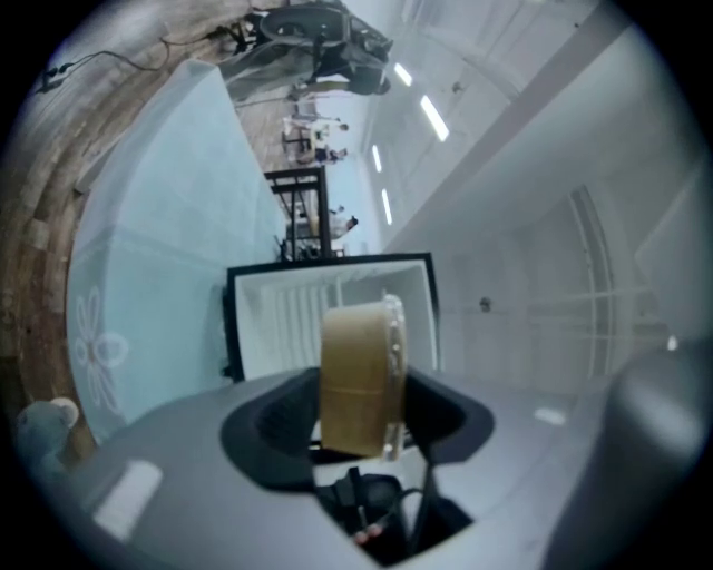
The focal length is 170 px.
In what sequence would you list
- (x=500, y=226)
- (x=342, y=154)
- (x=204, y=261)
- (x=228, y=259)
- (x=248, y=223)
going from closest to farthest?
(x=204, y=261)
(x=228, y=259)
(x=248, y=223)
(x=500, y=226)
(x=342, y=154)

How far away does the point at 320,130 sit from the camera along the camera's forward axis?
2.736 m

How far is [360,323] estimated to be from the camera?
105 mm

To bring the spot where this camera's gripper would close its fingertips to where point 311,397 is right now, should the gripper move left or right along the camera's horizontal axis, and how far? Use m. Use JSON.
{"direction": "left", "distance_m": 0.038}

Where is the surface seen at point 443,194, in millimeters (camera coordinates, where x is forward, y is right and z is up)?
(1412, 825, 884)

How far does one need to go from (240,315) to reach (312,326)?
0.240 meters

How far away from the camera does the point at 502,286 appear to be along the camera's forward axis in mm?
1805

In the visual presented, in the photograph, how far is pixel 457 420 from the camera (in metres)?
0.055

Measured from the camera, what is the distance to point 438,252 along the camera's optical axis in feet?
8.741

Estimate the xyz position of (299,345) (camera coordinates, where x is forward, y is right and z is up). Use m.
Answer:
(0.489, -0.185, -0.188)

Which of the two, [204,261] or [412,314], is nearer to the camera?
[204,261]

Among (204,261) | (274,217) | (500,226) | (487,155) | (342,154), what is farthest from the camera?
(342,154)

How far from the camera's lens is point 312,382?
0.096m

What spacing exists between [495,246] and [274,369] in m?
2.702

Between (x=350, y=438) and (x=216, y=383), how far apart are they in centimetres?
30.1

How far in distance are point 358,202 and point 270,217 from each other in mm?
3836

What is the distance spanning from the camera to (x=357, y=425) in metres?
0.091

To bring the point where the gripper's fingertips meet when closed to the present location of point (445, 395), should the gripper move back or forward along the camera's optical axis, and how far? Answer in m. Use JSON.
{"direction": "back", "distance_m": 0.044}

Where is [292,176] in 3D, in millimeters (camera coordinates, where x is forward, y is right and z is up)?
(1041, -477, 785)

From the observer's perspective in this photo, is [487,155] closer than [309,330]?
No

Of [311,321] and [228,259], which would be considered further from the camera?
[311,321]

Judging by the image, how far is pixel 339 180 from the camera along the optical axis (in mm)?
3897

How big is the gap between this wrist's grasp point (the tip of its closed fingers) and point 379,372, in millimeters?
16

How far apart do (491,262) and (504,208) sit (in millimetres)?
828

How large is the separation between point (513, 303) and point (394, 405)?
2.501m

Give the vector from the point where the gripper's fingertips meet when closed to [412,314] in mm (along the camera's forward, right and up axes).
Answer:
(302, 129, -21)

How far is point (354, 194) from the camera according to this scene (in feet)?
13.022
